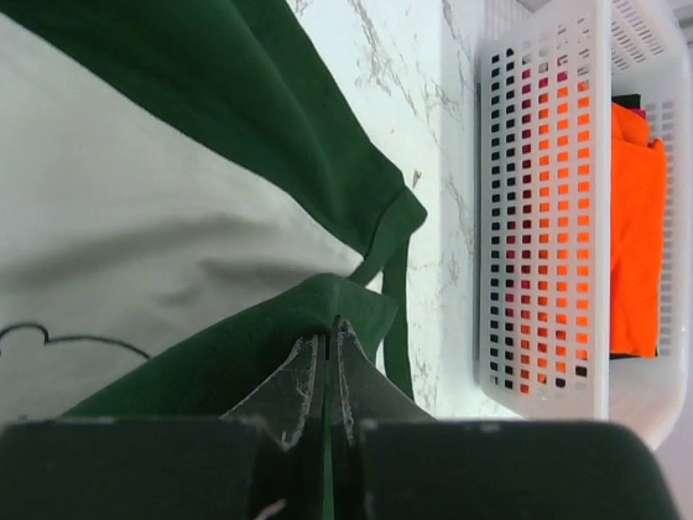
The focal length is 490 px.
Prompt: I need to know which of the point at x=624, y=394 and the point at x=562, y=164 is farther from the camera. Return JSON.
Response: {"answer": "point at x=624, y=394"}

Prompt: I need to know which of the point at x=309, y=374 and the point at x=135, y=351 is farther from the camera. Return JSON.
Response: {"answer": "point at x=135, y=351"}

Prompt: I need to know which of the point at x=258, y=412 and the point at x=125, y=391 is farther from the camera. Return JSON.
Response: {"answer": "point at x=125, y=391"}

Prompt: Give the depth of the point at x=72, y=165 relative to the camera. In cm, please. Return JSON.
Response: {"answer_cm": 18.2}

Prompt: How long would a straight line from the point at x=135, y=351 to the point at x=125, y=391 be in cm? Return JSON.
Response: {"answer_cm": 1.8}

